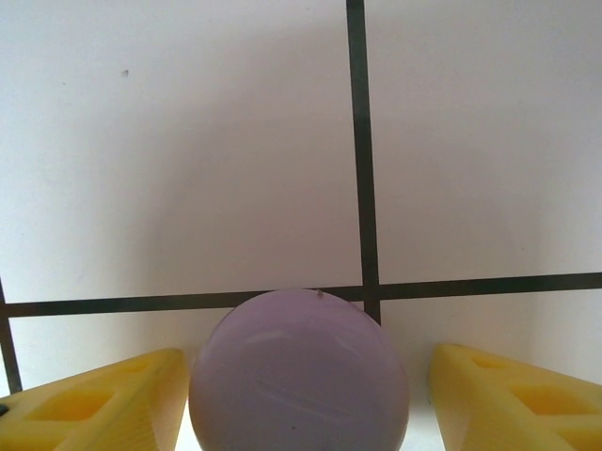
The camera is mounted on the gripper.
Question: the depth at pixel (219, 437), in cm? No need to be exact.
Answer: 8 centimetres.

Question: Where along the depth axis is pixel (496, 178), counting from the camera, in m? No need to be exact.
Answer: 0.09 metres.

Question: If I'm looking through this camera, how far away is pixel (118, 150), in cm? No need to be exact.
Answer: 9 centimetres.

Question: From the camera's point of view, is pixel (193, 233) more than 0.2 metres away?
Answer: Nope.

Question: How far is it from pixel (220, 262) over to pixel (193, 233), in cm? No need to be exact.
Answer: 1 centimetre.

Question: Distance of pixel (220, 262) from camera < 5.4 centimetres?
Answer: Nope.

